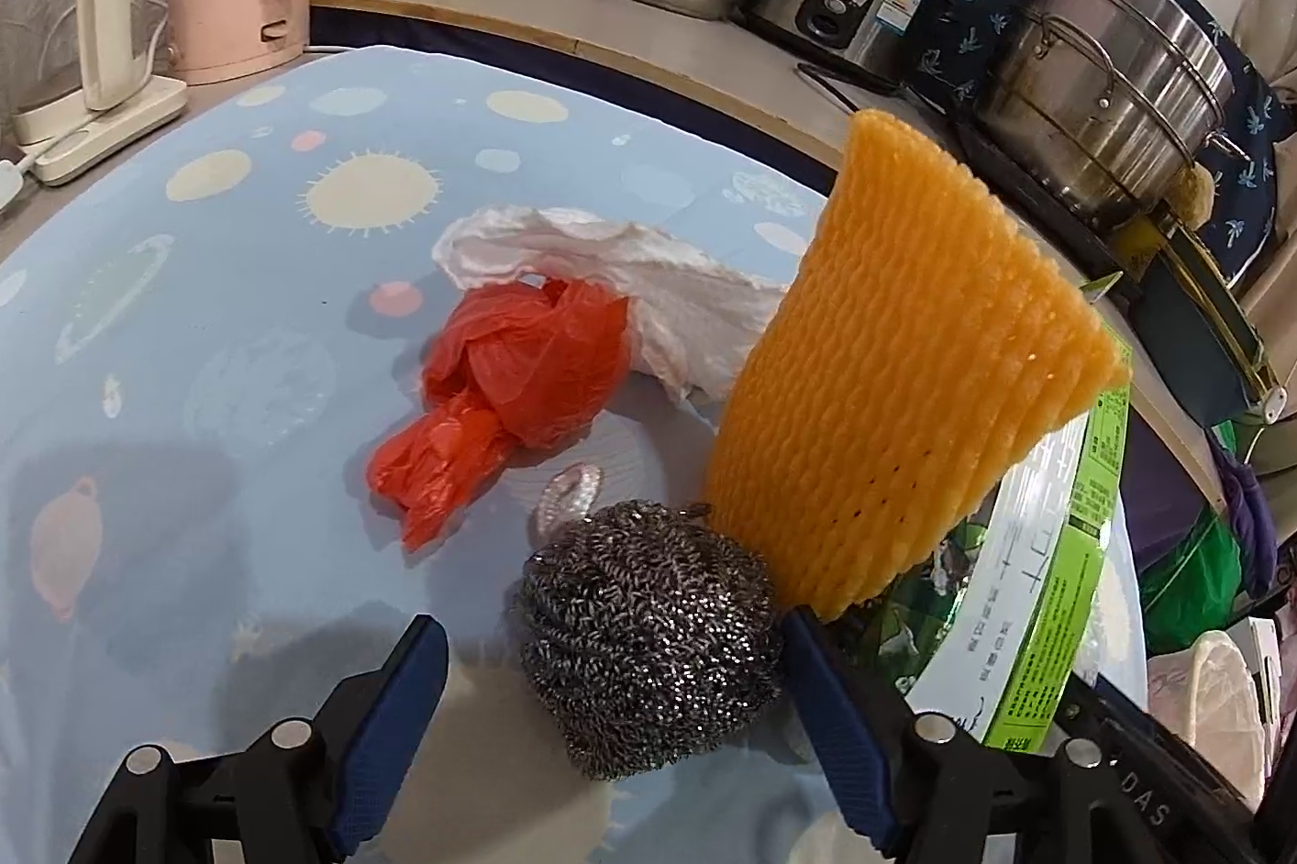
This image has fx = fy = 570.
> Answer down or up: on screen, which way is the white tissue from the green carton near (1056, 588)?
Up.
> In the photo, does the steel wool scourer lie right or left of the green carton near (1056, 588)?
Left.
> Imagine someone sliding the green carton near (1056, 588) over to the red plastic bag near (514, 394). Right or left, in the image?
Left.
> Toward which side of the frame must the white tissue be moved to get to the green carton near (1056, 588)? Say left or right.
Right.
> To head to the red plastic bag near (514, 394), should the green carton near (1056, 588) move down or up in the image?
Up.
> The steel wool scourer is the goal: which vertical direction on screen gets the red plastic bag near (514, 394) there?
Down.
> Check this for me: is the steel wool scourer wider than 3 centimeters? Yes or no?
Yes.
